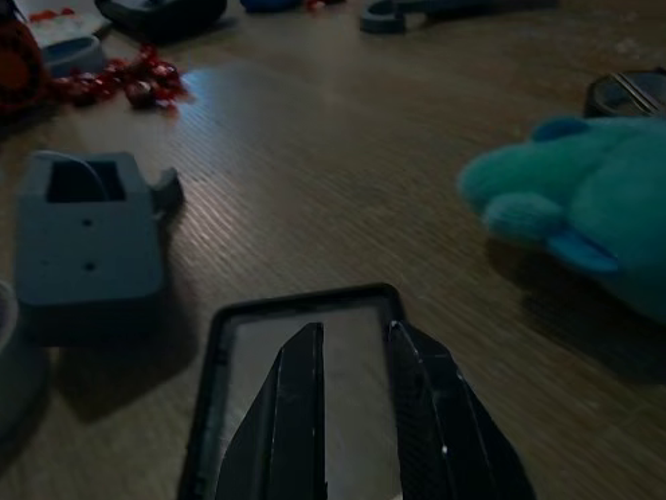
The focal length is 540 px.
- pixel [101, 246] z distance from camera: 7.2 inches
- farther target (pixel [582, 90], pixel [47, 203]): Pixel [582, 90]
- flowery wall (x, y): No flowery wall in this image
